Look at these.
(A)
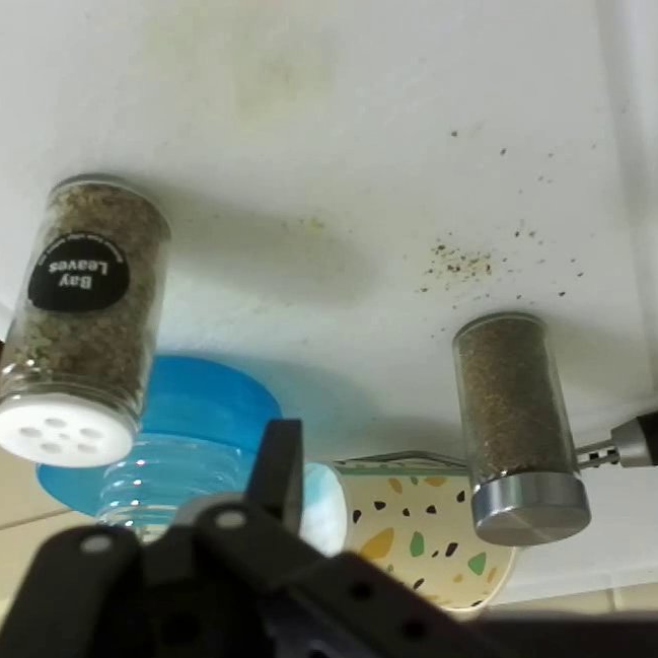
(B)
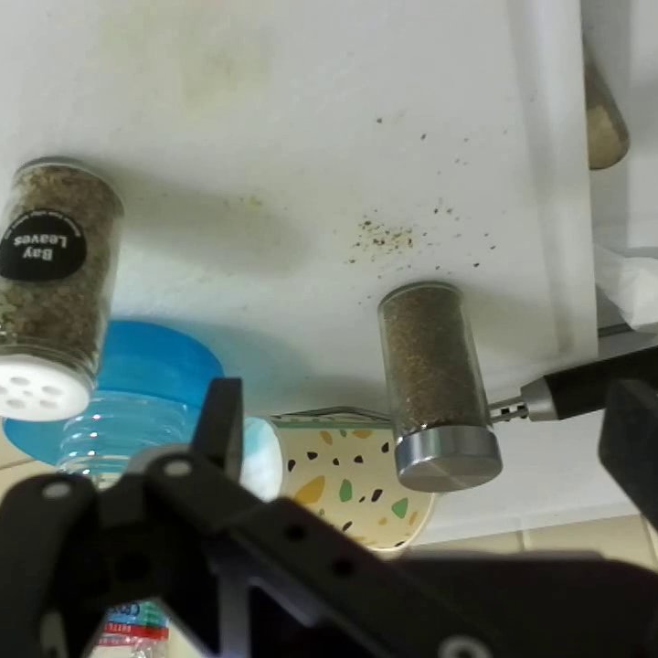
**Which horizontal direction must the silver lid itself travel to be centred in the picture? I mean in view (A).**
Left

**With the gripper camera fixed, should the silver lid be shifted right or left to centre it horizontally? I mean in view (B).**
Left

